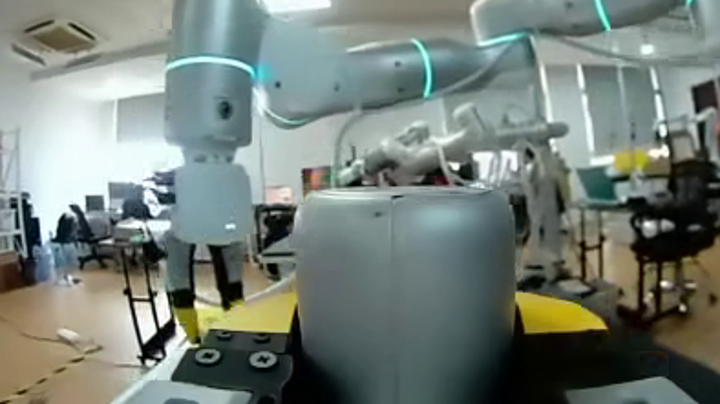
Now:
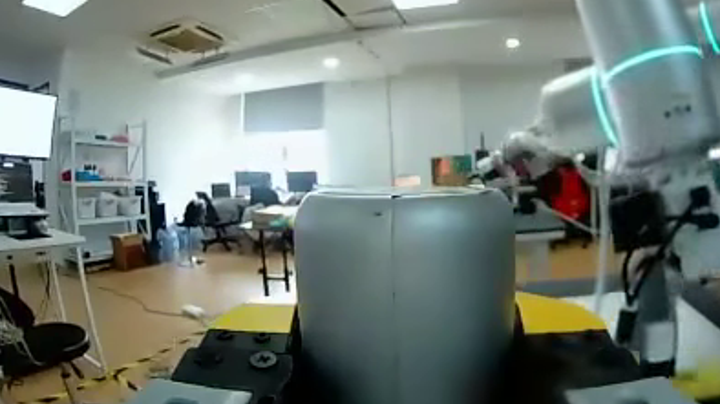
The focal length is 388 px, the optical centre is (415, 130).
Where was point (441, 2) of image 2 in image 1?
[313, 6]
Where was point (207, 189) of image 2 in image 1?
[81, 201]
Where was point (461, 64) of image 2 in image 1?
hidden
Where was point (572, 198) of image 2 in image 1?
hidden
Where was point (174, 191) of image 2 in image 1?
[47, 203]
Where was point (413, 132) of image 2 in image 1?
[283, 142]
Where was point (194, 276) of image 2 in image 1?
[72, 297]
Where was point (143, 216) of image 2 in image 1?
[18, 231]
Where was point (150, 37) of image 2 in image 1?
[25, 33]
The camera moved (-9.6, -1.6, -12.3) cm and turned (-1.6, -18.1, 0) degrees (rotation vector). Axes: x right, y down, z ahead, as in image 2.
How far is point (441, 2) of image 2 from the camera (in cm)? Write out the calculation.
Same point in image 1: (313, 6)
Lens distortion: too large to triangulate
Depth ≈ 361.0 cm
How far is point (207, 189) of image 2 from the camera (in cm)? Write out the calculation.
Same point in image 1: (81, 201)
Lens distortion: too large to triangulate
Depth ≈ 511.9 cm
